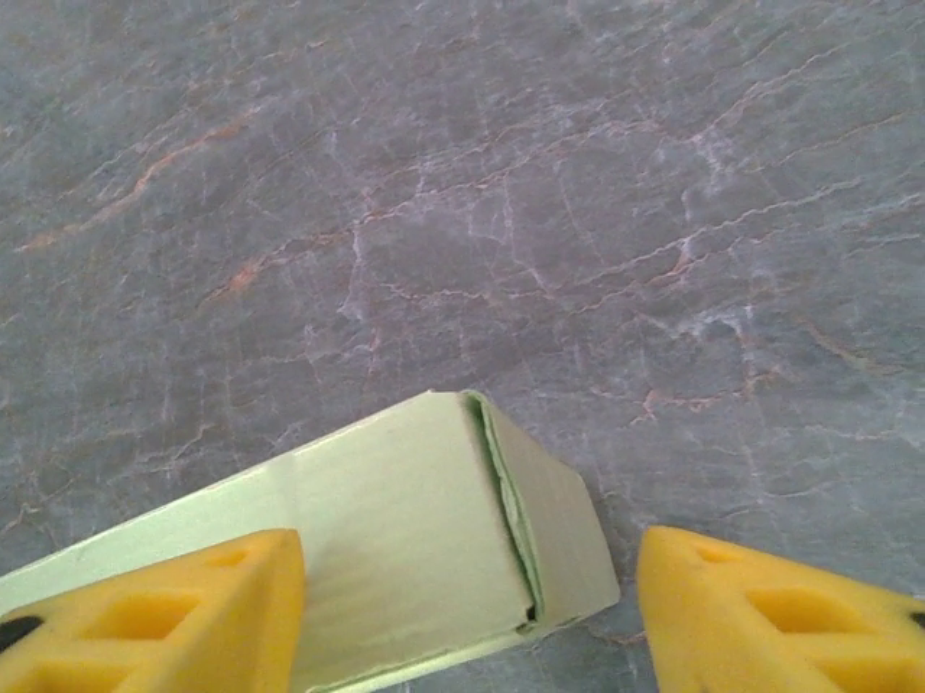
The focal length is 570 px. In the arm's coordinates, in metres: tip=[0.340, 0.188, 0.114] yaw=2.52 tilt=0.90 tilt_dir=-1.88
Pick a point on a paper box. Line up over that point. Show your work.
Paper box: at (454, 545)
Going straight down, the gripper lands at: (470, 554)
Offset right in the picture ≈ -0.002 m
Offset up in the picture ≈ 0.001 m
Picture right, in the arm's axes = (cos(yaw), sin(yaw)) = (cos(2.52), sin(2.52)) = (-0.813, 0.582)
Picture up, in the arm's axes = (-sin(yaw), cos(yaw)) = (-0.582, -0.813)
Move = offset right × picture right + offset up × picture up = -0.002 × (-0.813, 0.582) + 0.001 × (-0.582, -0.813) = (0.001, -0.002) m
Target = tip + move = (0.340, 0.188) + (0.001, -0.002) = (0.341, 0.186) m
Distance to move = √(0.001² + (-0.002)²) = 0.002 m
Lined up already (within 0.02 m)? 0.002 < 0.02, so yes
